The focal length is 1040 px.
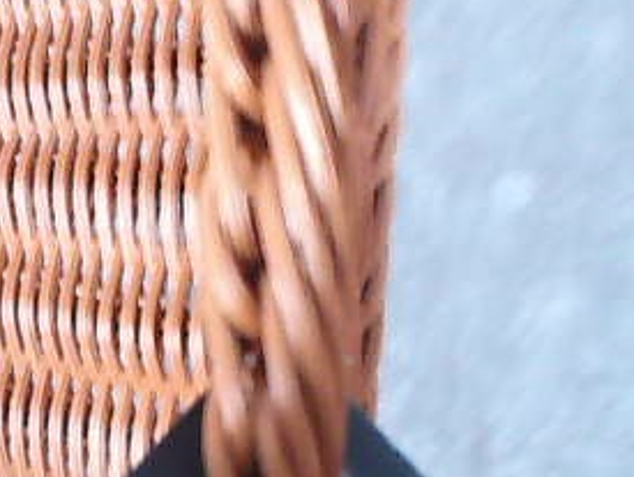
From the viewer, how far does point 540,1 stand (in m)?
0.302

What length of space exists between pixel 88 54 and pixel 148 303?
47 mm

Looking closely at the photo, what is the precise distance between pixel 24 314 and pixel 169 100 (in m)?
0.048

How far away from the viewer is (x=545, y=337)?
29.1cm

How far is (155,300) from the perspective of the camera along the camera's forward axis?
6.60 inches

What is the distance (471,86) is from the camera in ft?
1.014

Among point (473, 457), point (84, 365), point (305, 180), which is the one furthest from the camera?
point (473, 457)

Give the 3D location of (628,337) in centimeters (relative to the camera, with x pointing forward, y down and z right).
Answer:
(28.1, 2.6, 8.3)

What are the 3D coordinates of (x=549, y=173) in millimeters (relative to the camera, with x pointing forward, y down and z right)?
(295, -18, 66)

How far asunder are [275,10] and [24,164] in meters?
0.105

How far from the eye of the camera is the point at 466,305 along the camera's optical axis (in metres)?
0.302

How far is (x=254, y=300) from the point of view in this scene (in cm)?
9.6

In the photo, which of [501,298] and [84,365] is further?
[501,298]

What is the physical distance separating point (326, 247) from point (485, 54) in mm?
225

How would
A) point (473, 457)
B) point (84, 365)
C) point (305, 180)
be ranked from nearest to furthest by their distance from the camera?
point (305, 180) < point (84, 365) < point (473, 457)

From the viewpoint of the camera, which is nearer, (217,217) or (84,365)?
(217,217)

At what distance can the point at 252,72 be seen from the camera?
95mm

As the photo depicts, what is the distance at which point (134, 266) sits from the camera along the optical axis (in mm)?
170

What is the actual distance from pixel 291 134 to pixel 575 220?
0.690ft

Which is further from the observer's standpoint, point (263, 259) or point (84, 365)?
point (84, 365)

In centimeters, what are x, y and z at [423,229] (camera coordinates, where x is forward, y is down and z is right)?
(31.0, -0.3, 3.2)

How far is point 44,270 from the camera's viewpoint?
0.595 ft

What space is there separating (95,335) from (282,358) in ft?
0.281
